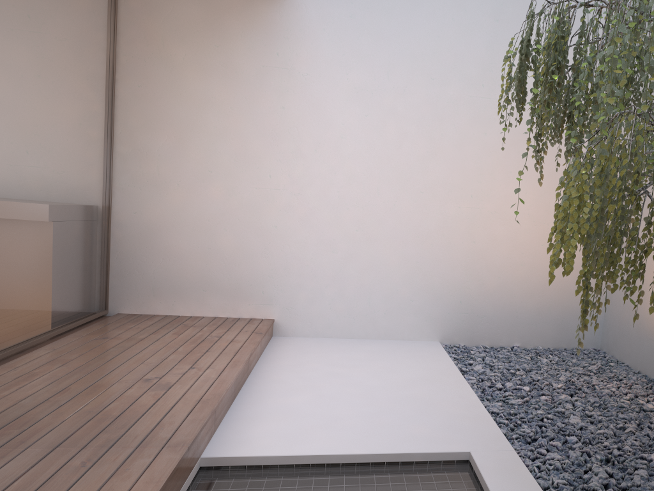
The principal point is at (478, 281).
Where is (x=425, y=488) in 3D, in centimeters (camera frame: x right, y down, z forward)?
(-19, 82, 214)

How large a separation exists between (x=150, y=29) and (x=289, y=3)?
0.95 meters

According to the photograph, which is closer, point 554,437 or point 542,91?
point 542,91

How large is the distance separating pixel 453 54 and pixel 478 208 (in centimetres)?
121

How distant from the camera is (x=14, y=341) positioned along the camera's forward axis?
2791mm

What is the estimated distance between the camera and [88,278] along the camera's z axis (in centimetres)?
355

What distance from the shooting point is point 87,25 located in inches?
129

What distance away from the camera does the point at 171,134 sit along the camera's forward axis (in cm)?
382

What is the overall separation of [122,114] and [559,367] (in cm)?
363

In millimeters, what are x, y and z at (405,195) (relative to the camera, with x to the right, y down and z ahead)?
(-587, -687, 4264)

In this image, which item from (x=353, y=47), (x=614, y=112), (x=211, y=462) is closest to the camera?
(x=614, y=112)

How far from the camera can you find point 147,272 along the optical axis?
3.90 metres

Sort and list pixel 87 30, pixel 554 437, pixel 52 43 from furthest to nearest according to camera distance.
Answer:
pixel 87 30 → pixel 52 43 → pixel 554 437

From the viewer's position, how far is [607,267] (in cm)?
192

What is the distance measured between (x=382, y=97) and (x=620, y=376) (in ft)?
9.16

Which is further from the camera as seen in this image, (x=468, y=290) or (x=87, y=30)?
(x=468, y=290)

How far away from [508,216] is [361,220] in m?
1.20

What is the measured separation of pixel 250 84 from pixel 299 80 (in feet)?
1.11

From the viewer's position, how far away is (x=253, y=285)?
408cm

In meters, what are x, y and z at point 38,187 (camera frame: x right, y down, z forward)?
(-2.38, -0.51, 2.90)

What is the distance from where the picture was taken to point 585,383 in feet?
12.3

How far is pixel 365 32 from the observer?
403 cm

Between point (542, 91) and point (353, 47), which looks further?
point (353, 47)
